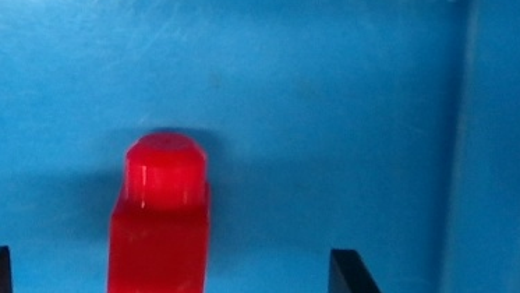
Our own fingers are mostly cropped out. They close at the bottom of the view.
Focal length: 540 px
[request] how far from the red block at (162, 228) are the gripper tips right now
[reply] 1.6 cm away.
